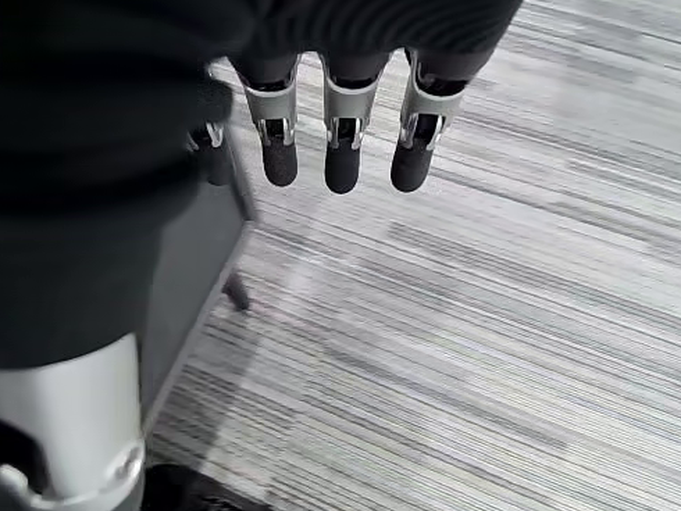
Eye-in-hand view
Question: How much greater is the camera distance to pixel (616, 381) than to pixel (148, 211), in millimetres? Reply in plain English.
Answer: Something like 521 mm.

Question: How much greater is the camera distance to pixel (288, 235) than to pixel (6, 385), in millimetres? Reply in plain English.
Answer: Something like 579 mm.

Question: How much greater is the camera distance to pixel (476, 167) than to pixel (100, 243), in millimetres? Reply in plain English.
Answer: Something like 642 mm.

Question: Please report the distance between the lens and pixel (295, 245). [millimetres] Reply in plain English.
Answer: I'd estimate 646 mm.

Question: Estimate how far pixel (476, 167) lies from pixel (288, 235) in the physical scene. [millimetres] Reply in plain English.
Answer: I get 312 mm.

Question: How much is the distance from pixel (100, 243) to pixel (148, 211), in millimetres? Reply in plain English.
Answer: About 10 mm apart.

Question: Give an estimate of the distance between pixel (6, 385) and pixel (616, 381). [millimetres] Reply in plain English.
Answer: Close to 677 mm.

